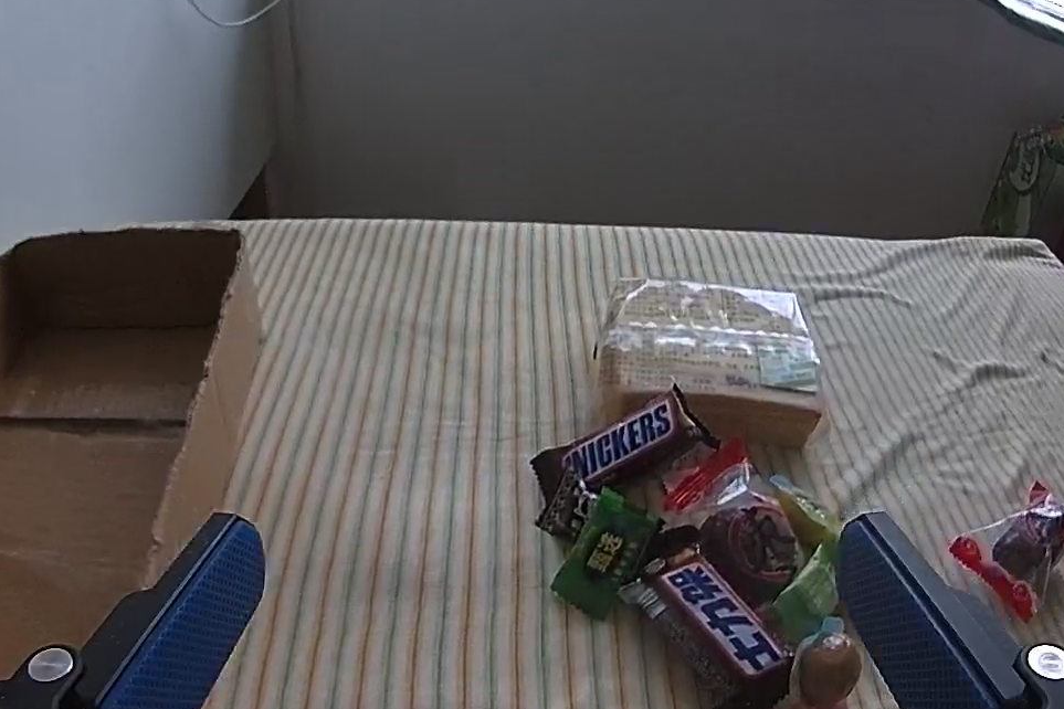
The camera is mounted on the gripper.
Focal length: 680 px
Would swinging the camera right bring the brown cardboard box seen at (x=51, y=445) closer to the middle of the image? no
Which half of the picture would contain the part of the brown cardboard box seen at (x=51, y=445), left or right, after a flip that keeps the left and right edges where they are? left
